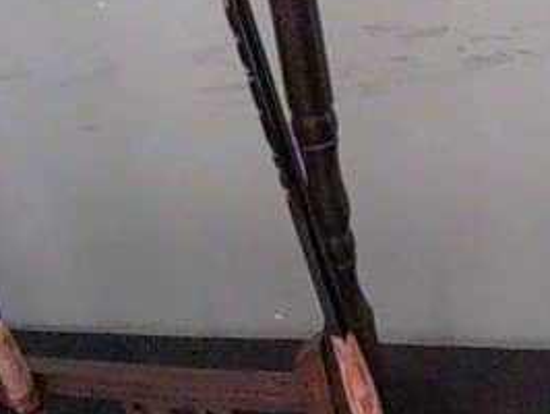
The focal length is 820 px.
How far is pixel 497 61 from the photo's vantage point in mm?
369

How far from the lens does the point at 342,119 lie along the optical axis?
16.27 inches

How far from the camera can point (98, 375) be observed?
32.4cm

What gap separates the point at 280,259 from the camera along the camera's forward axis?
474mm

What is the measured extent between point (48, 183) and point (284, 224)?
149 mm

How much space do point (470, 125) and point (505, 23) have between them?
5.3 centimetres

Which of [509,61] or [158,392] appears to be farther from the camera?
[509,61]

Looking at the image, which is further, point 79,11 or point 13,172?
point 13,172

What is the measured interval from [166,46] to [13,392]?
19.1cm

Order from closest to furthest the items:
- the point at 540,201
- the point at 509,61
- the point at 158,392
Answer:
the point at 158,392 → the point at 509,61 → the point at 540,201

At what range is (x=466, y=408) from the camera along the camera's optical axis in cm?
40.1

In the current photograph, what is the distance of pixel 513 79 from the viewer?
370mm

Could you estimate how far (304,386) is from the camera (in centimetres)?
27.7

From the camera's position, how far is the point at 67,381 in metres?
0.329

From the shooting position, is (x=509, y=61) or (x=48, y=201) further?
(x=48, y=201)

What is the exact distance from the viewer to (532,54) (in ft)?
1.186

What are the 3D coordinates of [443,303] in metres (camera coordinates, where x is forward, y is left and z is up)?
(0.448, -0.095, -0.054)

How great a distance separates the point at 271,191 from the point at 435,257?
0.316ft

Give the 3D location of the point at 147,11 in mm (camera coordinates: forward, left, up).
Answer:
(423, 62, 98)

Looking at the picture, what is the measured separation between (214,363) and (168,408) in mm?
187

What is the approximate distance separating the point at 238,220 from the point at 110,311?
129 mm

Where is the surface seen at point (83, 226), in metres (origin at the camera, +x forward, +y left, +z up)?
(0.515, 0.114, -0.012)

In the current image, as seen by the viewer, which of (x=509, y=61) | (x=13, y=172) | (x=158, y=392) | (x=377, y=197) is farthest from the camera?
(x=13, y=172)
